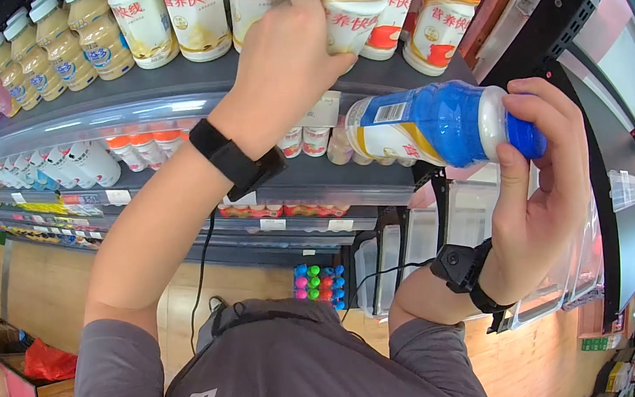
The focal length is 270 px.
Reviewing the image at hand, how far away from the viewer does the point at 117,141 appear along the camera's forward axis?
418mm

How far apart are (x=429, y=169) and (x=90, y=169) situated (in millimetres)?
773

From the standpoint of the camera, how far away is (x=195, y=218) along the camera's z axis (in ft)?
0.70

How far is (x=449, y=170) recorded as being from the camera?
1.758 ft

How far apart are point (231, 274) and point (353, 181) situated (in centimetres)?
123.4

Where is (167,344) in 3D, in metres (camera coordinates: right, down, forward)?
(-0.978, 0.992, 1.420)

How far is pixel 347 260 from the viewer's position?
1356 millimetres

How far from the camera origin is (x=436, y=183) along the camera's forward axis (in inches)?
22.83

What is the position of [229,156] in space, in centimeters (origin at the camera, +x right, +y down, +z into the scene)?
(-6.3, -3.1, 18.6)

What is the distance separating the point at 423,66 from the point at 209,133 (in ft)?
0.92

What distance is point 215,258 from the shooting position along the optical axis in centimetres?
137.5

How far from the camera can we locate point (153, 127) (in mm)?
404

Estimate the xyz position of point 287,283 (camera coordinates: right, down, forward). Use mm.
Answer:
(-166, 495, 1516)

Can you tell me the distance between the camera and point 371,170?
59.8 cm

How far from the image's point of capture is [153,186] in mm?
194

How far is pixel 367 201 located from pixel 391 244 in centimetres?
29.7

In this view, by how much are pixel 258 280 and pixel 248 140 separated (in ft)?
4.91
